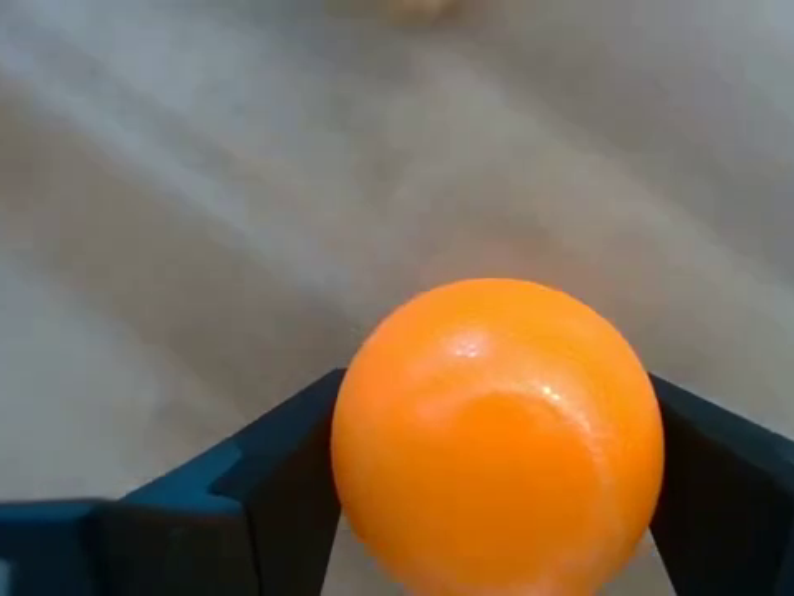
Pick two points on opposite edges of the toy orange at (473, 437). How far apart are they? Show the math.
Real size ≈ 4.7 cm
Edge pixels: (333, 437), (660, 437)
Apparent size = 660 - 333 = 327 px
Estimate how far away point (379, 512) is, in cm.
7.3
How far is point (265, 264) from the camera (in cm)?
12.5
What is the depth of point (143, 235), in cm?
12.8
